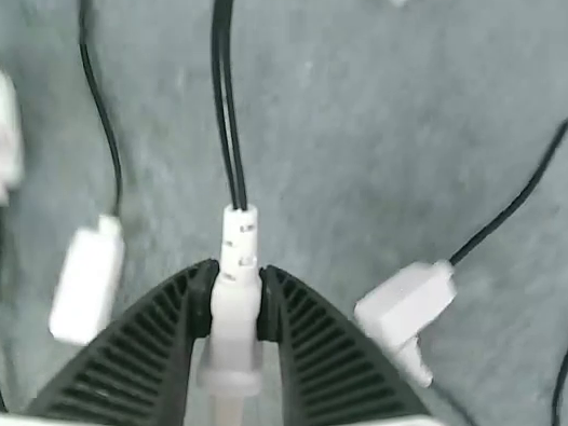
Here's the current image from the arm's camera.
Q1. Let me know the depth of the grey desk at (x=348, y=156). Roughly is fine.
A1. approx. 29cm

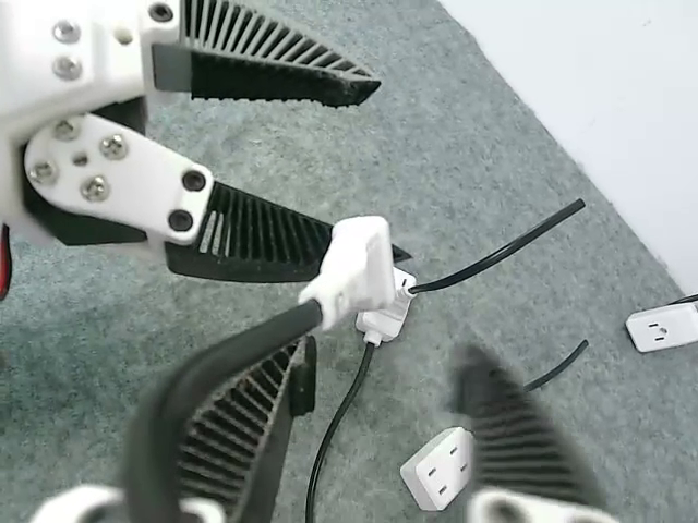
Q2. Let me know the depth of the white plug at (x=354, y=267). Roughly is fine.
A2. approx. 12cm

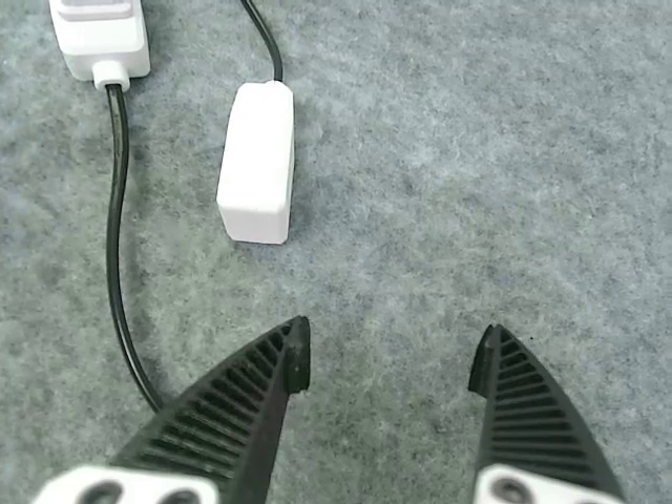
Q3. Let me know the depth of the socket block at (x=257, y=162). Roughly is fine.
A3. approx. 15cm

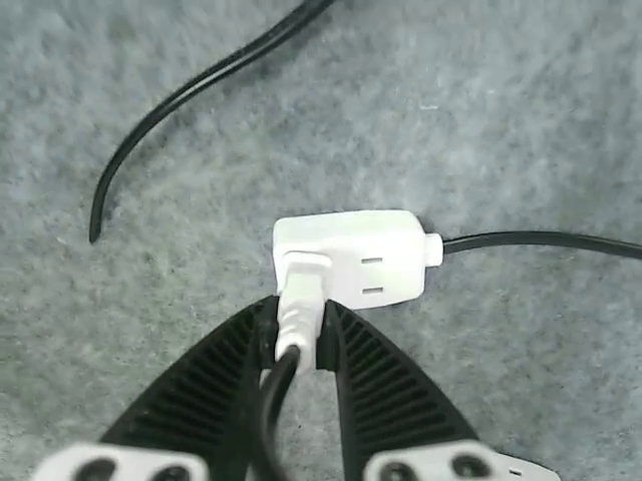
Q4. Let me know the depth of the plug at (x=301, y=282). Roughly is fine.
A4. approx. 14cm

